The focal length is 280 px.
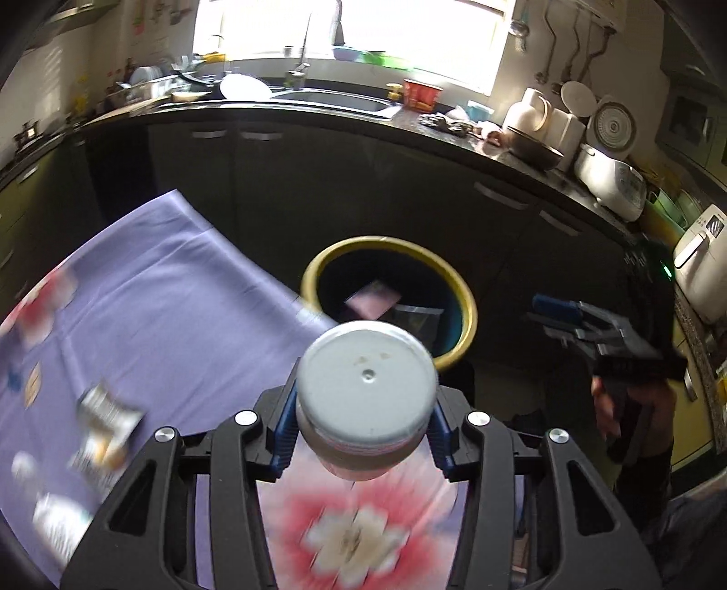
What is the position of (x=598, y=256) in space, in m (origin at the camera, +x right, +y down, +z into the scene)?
(0.672, -0.117, 0.572)

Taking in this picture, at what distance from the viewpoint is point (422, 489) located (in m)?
0.164

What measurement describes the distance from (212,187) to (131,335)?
712mm

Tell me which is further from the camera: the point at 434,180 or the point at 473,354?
the point at 473,354

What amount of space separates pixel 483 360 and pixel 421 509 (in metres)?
0.988

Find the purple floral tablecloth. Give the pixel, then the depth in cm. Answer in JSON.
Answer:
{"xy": [173, 291], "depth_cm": 24.1}

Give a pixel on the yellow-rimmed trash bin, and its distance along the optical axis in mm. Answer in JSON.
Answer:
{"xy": [468, 304], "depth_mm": 370}

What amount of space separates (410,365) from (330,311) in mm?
351

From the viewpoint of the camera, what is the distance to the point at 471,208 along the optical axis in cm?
61.5

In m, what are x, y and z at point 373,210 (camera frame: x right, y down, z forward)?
(0.032, -0.222, 0.689)

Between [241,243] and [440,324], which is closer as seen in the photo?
[440,324]

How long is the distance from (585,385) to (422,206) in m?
0.907

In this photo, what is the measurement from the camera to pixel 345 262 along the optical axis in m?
0.415

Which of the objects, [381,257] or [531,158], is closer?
[381,257]

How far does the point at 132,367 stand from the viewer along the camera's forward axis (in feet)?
0.581

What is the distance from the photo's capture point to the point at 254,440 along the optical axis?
6.7 centimetres

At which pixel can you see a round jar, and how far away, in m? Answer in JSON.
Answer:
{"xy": [368, 377], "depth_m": 0.070}

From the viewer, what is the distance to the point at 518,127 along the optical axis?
2.374 ft

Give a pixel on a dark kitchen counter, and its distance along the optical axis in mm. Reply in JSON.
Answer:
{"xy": [318, 114], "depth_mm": 535}

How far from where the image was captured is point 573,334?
0.516 feet

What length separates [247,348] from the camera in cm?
21.9
